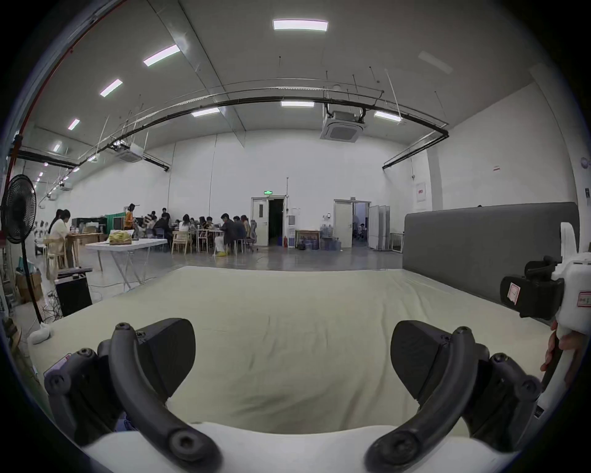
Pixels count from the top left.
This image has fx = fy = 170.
Which is closer: the spot at (x=316, y=164), the spot at (x=228, y=257)? Format: JSON
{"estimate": "spot at (x=228, y=257)"}
Which is closer: the spot at (x=295, y=212), the spot at (x=350, y=341)? Format: JSON
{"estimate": "spot at (x=350, y=341)"}
Which is closer: the spot at (x=245, y=207), the spot at (x=271, y=289)? Format: JSON
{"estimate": "spot at (x=271, y=289)"}
